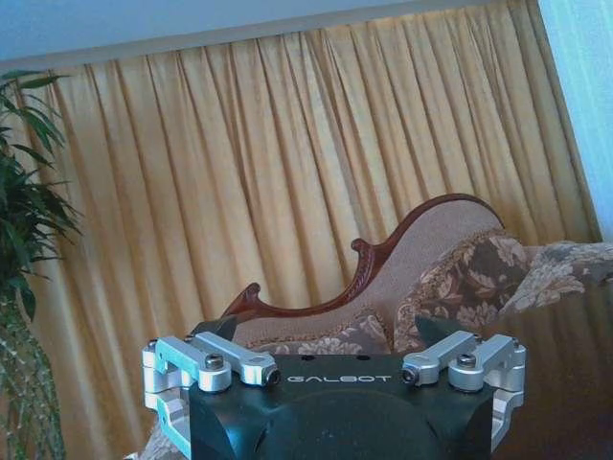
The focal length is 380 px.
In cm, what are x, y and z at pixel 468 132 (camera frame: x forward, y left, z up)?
(259.6, -111.2, 70.6)

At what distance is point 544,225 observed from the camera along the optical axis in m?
2.658

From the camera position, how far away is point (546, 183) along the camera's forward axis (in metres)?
2.671

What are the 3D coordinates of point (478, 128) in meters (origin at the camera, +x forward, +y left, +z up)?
(2.623, -1.191, 0.740)

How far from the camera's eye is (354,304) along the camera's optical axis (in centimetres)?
178.7

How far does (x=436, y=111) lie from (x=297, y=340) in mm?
1864

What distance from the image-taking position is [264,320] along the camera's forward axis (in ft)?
5.654

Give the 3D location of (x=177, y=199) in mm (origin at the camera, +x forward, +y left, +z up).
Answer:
(2225, 767, 207)

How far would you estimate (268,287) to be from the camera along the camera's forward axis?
7.459 feet

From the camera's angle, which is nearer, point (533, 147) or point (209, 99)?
point (209, 99)

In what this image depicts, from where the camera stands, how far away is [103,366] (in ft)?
6.887

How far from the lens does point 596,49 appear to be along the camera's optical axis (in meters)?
2.013

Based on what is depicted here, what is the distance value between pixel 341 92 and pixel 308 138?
1.295ft

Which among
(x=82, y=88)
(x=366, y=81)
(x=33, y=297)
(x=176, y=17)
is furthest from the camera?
(x=366, y=81)

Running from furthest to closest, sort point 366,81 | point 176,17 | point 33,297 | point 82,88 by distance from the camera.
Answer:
point 366,81 → point 82,88 → point 176,17 → point 33,297

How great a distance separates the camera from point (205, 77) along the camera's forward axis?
2287 millimetres

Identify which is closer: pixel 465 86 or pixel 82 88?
pixel 82 88

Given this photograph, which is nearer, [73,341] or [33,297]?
[33,297]

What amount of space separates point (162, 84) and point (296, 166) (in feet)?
3.060

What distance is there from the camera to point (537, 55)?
2708 mm

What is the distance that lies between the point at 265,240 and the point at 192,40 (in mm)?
1253

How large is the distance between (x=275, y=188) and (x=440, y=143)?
1.169 meters

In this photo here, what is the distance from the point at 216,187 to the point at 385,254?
107.8 centimetres
